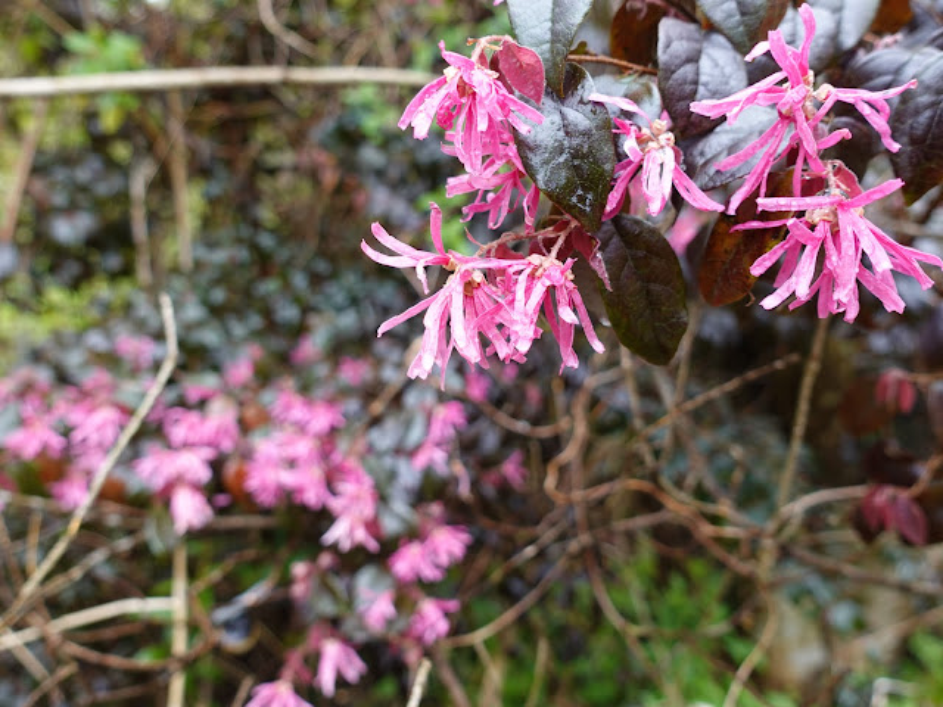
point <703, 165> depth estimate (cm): 21
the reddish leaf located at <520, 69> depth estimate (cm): 20
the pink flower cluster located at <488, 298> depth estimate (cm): 21
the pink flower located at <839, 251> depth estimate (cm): 19
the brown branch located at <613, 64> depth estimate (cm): 23
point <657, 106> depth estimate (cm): 22
